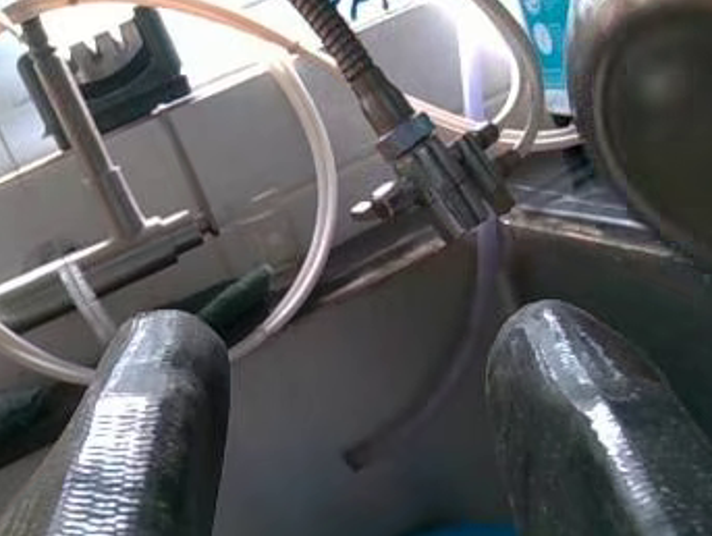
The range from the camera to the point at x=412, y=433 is 0.516m.
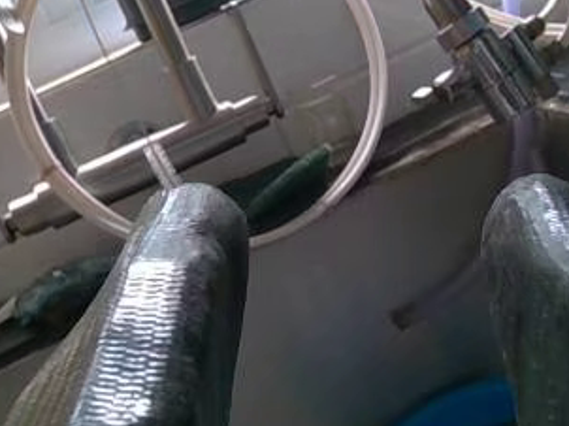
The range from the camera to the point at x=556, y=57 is 0.345m.
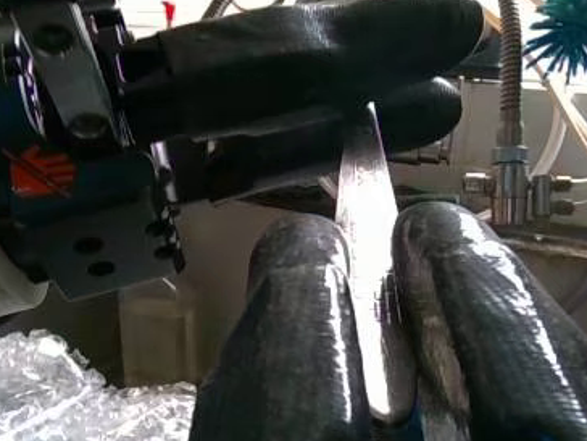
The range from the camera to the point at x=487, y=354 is 0.061m.
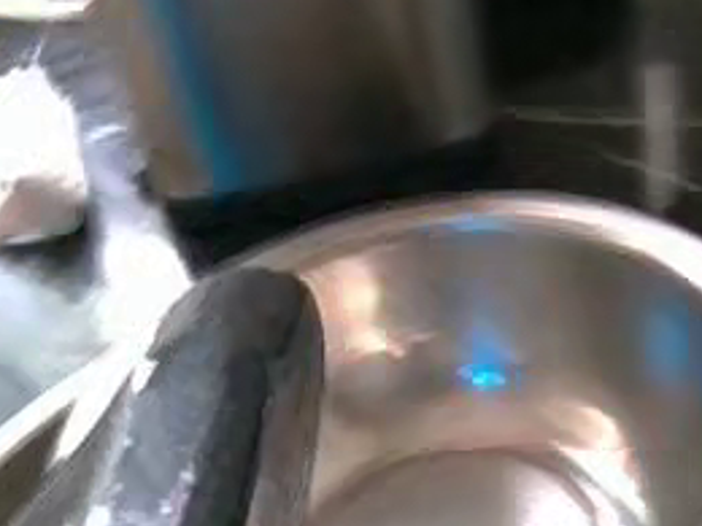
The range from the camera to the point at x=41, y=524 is 0.062m.
